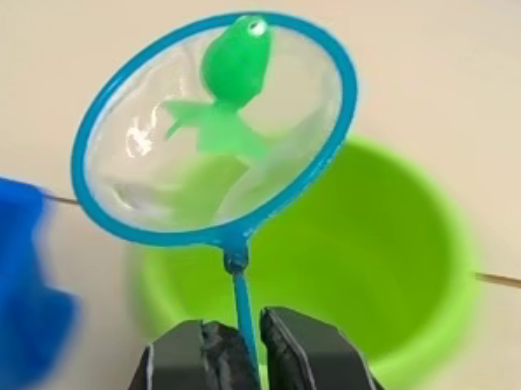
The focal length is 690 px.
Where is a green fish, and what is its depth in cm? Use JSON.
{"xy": [236, 58], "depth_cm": 16.7}
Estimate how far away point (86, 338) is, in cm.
28.9
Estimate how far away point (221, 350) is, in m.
0.080
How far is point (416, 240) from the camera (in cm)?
25.3
